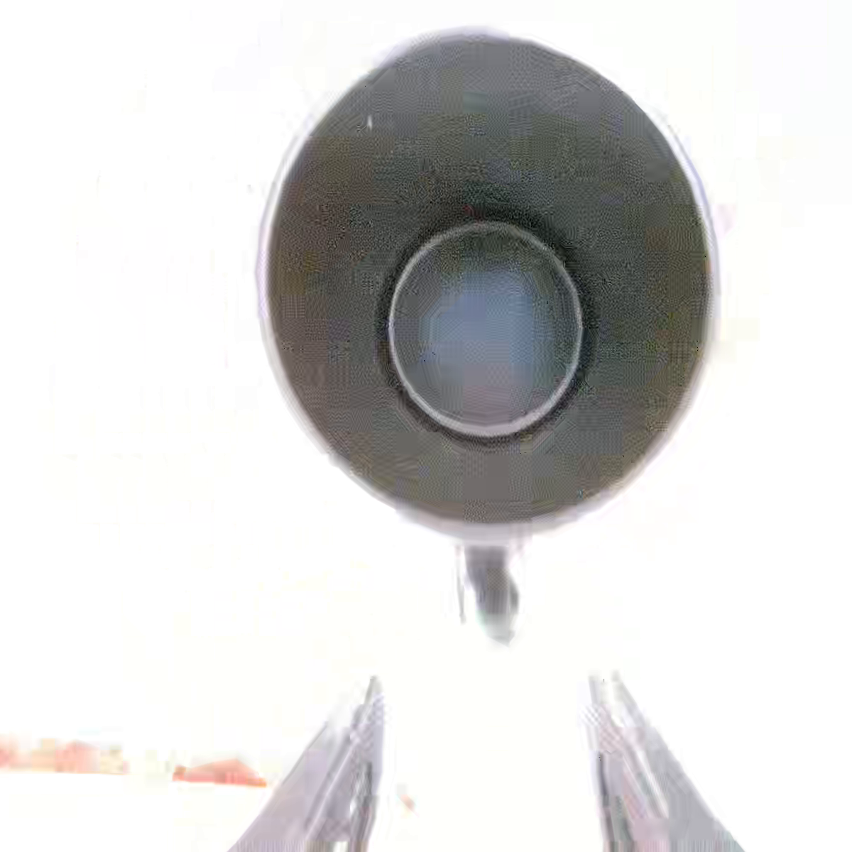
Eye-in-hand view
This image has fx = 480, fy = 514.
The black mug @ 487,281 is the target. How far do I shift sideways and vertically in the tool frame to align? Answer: Shift 0.3 cm right and 5.2 cm up.
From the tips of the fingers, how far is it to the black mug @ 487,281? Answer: My estimate: 12.8 cm.
